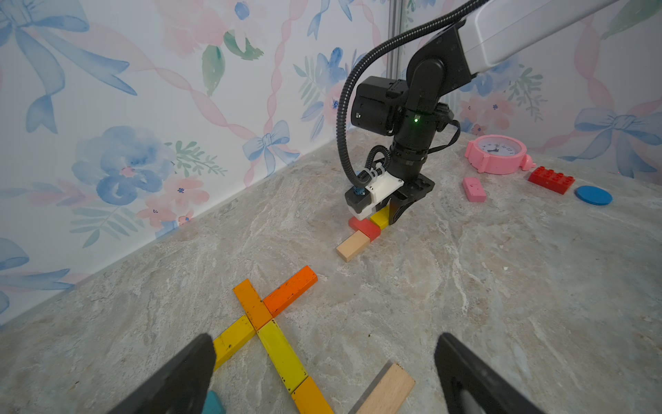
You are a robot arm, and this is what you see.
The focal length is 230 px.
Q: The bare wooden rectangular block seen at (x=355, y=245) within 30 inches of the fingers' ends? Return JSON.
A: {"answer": true}
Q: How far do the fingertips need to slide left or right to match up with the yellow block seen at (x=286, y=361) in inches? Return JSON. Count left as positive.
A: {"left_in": 2.0}
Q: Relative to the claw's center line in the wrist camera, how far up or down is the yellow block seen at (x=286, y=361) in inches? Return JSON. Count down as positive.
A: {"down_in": 8.3}
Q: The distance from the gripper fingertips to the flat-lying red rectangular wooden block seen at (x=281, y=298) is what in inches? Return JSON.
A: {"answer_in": 11.3}
